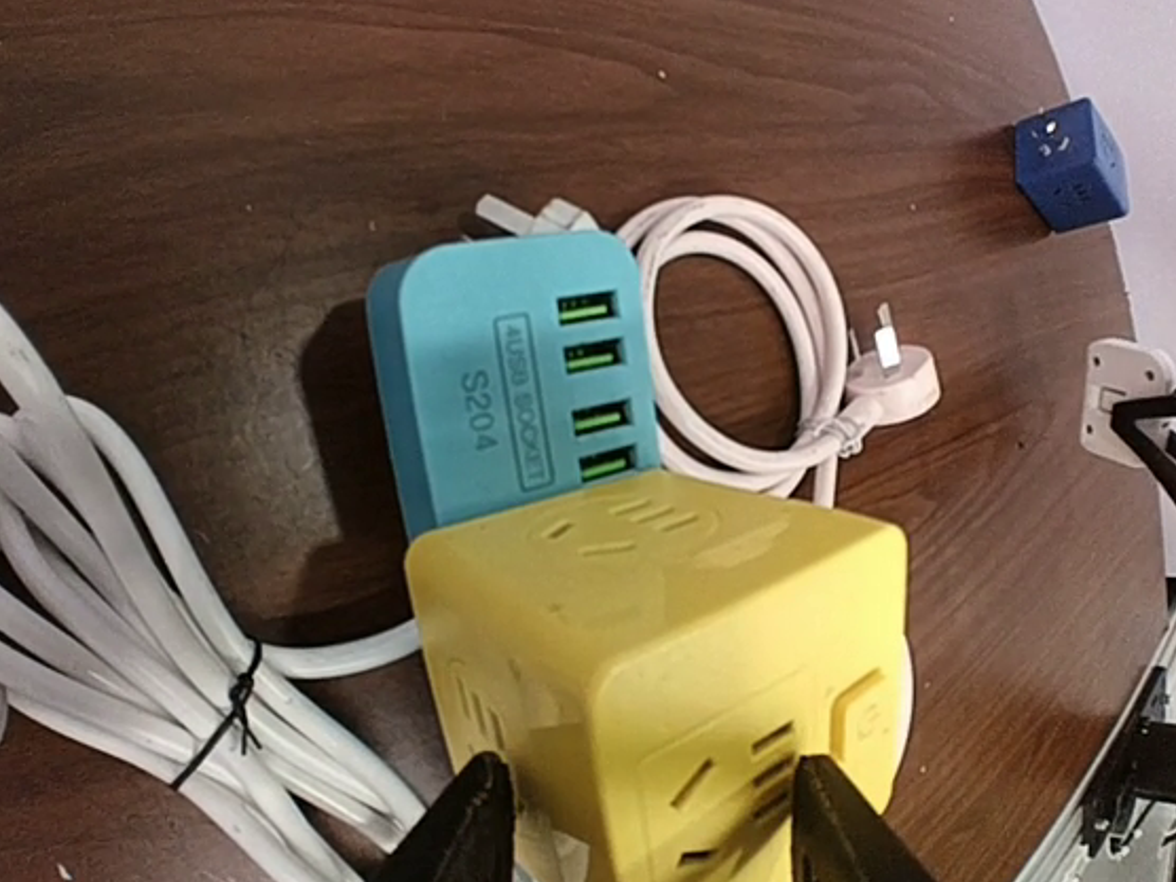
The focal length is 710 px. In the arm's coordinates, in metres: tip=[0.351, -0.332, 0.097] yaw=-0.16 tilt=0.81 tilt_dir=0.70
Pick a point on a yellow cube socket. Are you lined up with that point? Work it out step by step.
Yellow cube socket: at (658, 677)
Spot straight below the gripper: (651, 790)
Offset right in the image: about -0.008 m
Offset up in the image: about 0.021 m
Image right, in the arm's axes = (cos(yaw), sin(yaw)) = (cos(-0.16), sin(-0.16)) = (0.987, -0.159)
Image up, in the arm's axes = (-sin(yaw), cos(yaw)) = (0.159, 0.987)
Move = offset right * image right + offset up * image up = -0.008 * (0.987, -0.159) + 0.021 * (0.159, 0.987) = (-0.005, 0.022) m
Target = tip + move = (0.351, -0.332) + (-0.005, 0.022) = (0.346, -0.310) m
Length of the move = sqrt((-0.005)^2 + 0.022^2) = 0.023 m
Lined up (within 0.02 m)? 0.023 >= 0.02, so no
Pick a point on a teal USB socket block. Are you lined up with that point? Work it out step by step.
Teal USB socket block: at (510, 390)
Spot straight below the gripper: (651, 790)
Offset right in the image: about -0.006 m
Offset up in the image: about 0.064 m
Image right, in the arm's axes = (cos(yaw), sin(yaw)) = (cos(-0.16), sin(-0.16)) = (0.987, -0.159)
Image up, in the arm's axes = (-sin(yaw), cos(yaw)) = (0.159, 0.987)
Move = offset right * image right + offset up * image up = -0.006 * (0.987, -0.159) + 0.064 * (0.159, 0.987) = (0.004, 0.064) m
Target = tip + move = (0.351, -0.332) + (0.004, 0.064) = (0.355, -0.268) m
Length of the move = sqrt(0.004^2 + 0.064^2) = 0.064 m
Lined up (within 0.02 m)? 0.064 >= 0.02, so no
